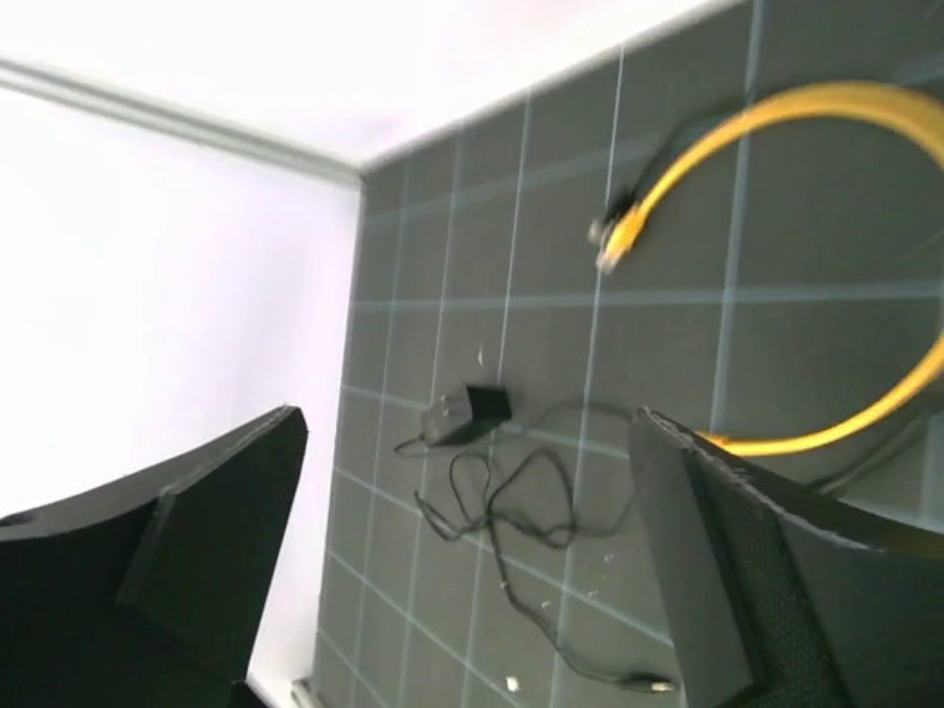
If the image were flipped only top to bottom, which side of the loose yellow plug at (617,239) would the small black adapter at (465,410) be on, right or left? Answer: Left
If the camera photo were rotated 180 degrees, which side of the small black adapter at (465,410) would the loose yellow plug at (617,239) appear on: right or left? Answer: Left
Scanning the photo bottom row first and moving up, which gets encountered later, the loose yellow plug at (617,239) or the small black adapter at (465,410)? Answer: The loose yellow plug
